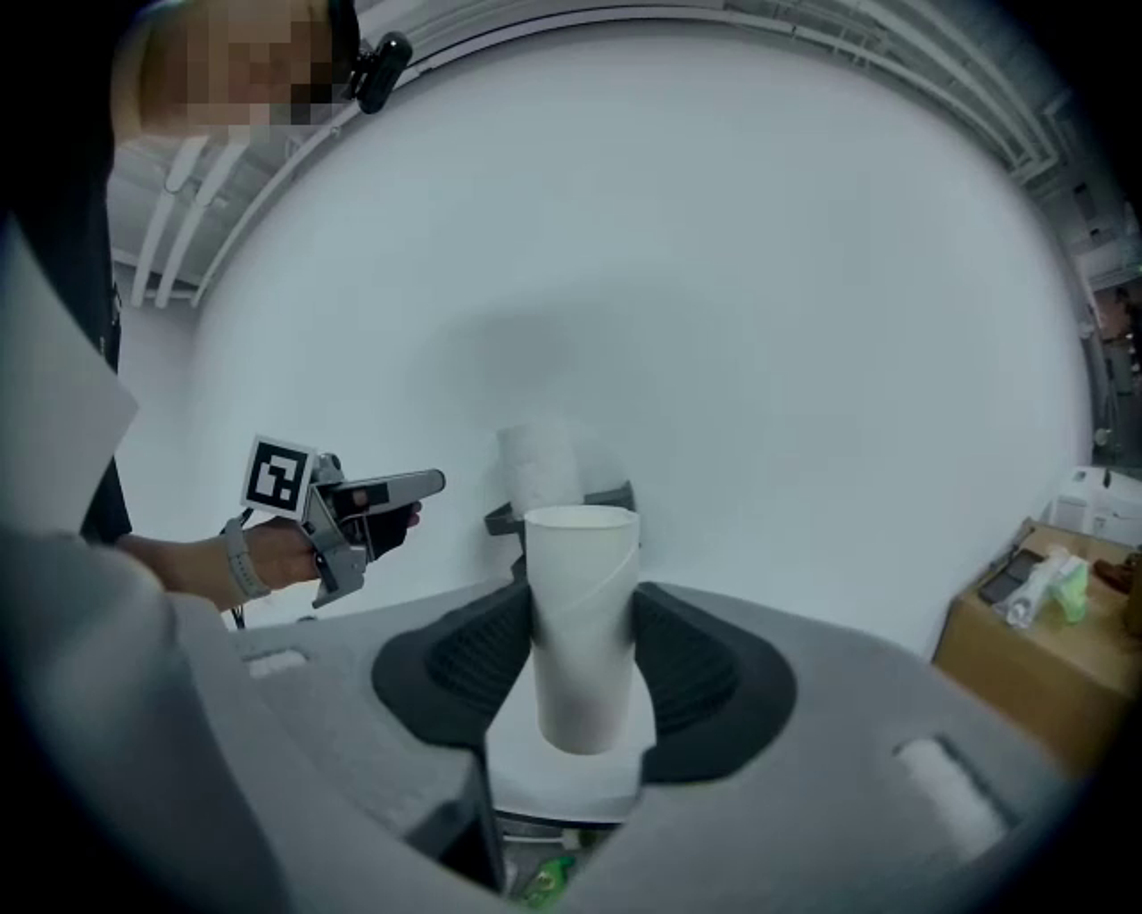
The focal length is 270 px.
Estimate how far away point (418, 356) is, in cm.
39.0
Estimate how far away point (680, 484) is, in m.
0.33
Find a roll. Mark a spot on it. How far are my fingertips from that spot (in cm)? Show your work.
Where the fingertips would meet: at (556, 577), depth ≈ 10.7 cm
Roll: at (536, 461), depth ≈ 28.9 cm
Ahead = object depth - fingertip depth = 28.9 - 10.7 = 18.2 cm
Right of the fingertips ≈ -3.4 cm
Down from the fingertips ≈ -4.1 cm
Total distance = √(ahead² + right² + down²) = √(18.2² + (-3.4)² + (-4.1)²) = 19.0 cm
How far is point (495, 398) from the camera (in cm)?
37.0
